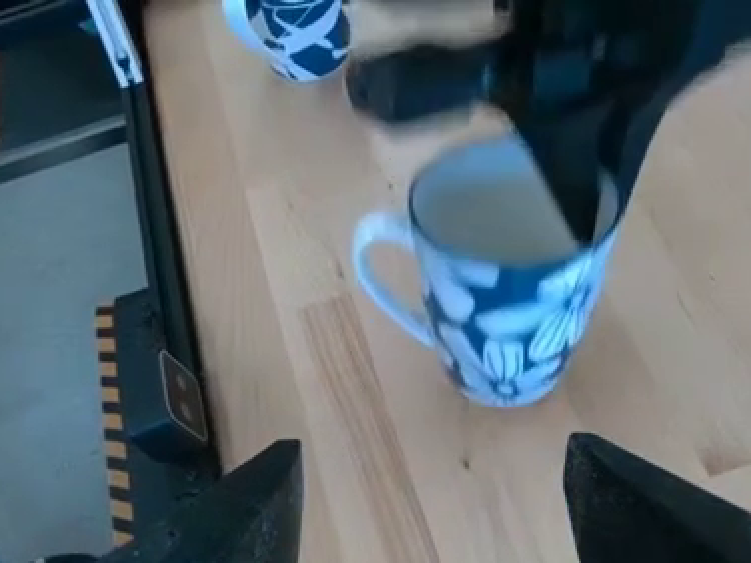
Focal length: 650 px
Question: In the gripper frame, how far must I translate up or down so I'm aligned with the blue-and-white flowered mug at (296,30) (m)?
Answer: 0.112 metres up

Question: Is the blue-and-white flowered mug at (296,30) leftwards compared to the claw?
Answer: yes

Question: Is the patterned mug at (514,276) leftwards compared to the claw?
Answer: no

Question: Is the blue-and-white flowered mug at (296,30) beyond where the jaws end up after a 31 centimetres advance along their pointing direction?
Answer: yes

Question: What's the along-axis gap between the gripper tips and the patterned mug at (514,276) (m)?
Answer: 0.136 metres

